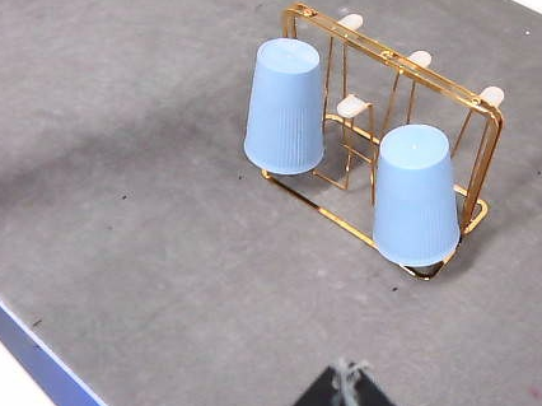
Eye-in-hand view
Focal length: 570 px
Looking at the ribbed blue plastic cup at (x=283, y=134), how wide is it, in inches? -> 2.5 inches
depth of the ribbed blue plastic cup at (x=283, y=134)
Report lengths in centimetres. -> 52.2 centimetres
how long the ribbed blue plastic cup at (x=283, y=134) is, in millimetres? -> 119 millimetres
